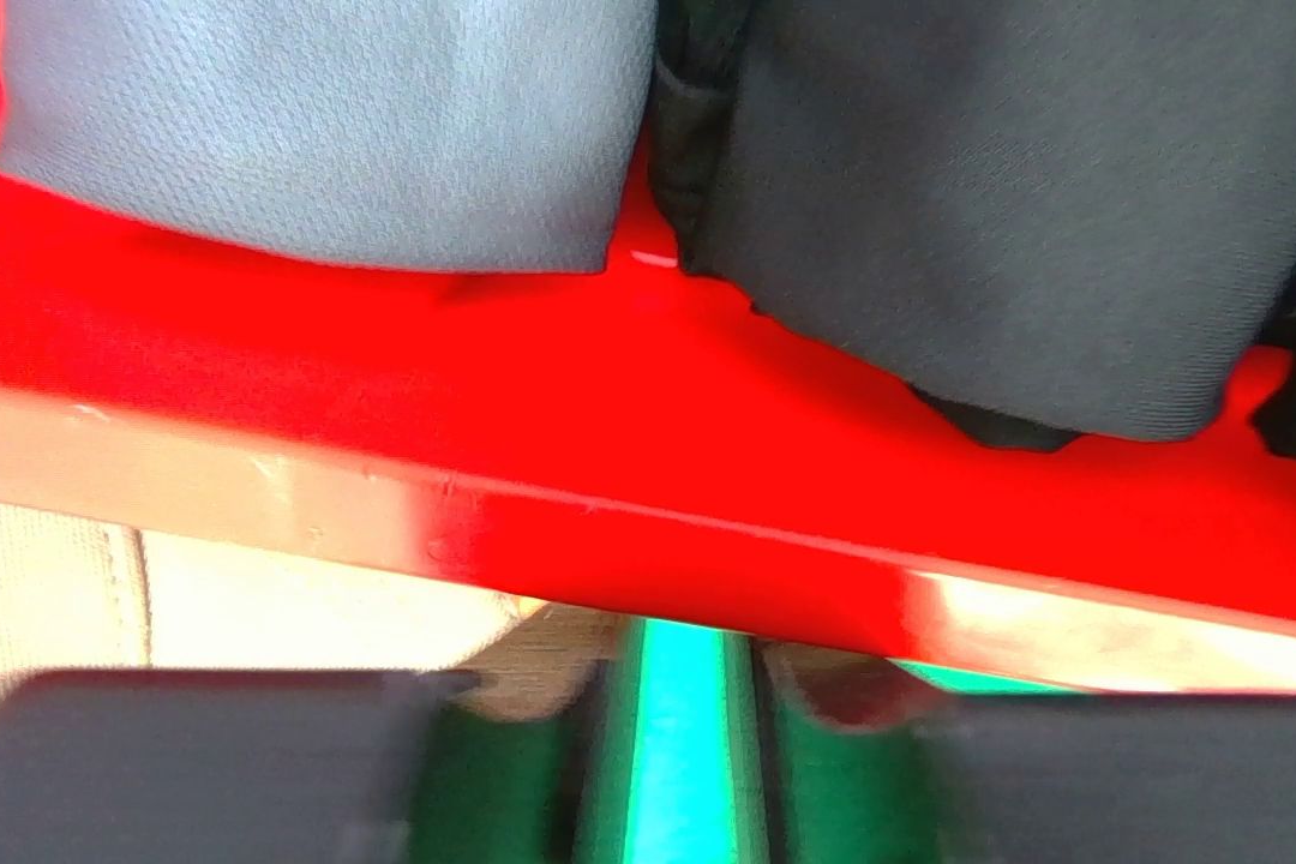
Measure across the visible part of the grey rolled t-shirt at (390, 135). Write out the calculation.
True size ≈ 7.9 cm
Edge pixels: (0, 135), (634, 135)
Size in the image = 634 - 0 = 634 px
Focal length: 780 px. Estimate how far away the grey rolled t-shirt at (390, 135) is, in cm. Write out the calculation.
Depth = focal length * true size / size in the image = 780 * 7.9 / 634 = 9.7 cm
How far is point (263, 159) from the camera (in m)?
0.092
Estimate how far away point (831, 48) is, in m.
0.087
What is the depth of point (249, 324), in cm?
9.2
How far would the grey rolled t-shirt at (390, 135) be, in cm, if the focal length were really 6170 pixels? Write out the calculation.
Depth = focal length * true size / size in the image = 6170 * 7.9 / 634 = 76.9 cm
